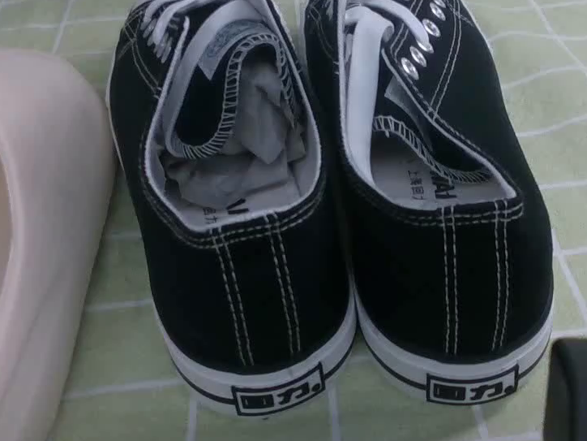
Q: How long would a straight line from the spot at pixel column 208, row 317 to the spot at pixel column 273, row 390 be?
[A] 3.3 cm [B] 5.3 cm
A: [A] 3.3 cm
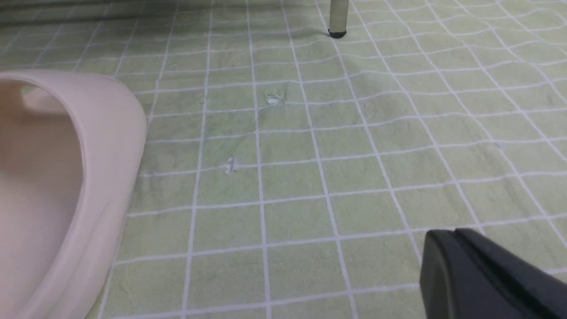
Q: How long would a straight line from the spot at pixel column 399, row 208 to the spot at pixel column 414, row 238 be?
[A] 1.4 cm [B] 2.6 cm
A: [B] 2.6 cm
